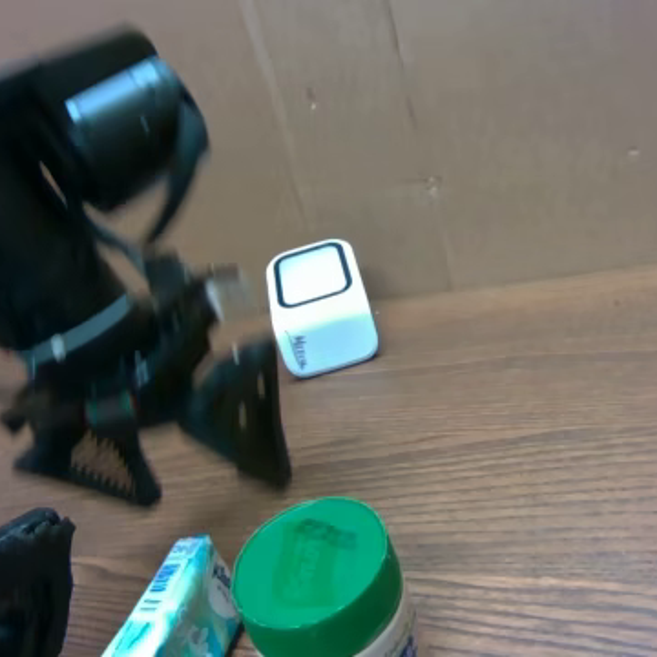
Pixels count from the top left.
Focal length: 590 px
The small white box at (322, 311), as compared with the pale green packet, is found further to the right in the image.
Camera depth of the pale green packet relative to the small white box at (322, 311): closer.
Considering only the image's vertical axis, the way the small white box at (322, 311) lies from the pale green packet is up.
